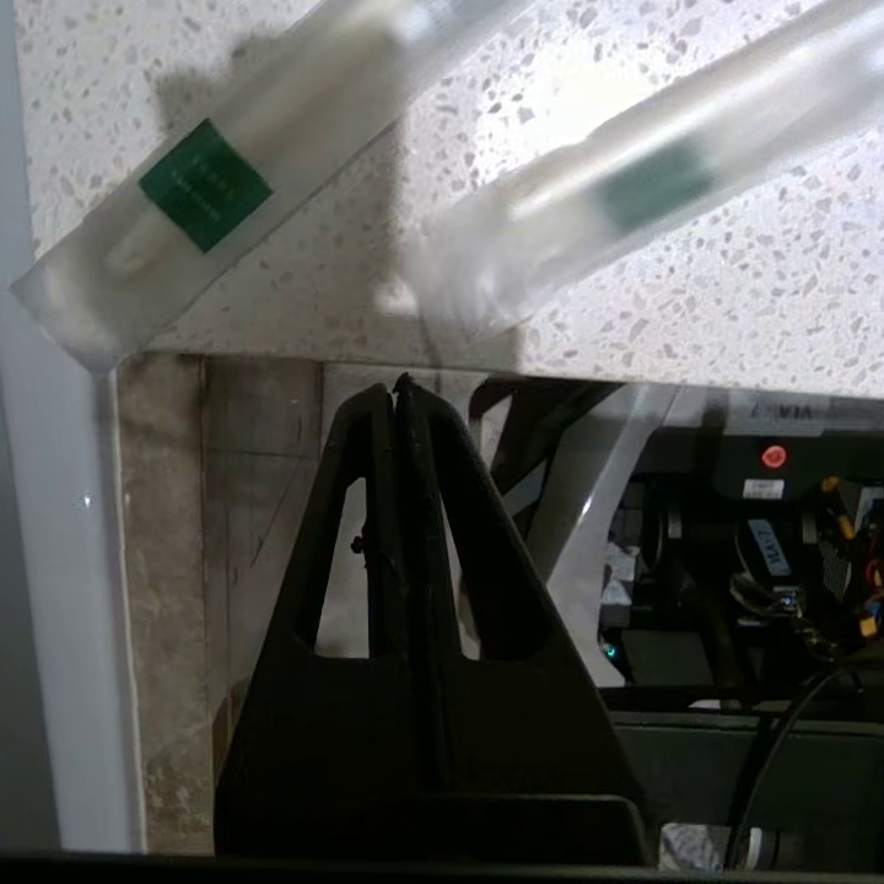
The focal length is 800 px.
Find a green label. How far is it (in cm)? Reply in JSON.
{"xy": [199, 182], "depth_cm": 23.0}
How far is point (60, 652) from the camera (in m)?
0.598
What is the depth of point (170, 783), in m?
0.652
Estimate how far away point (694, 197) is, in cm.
21.6
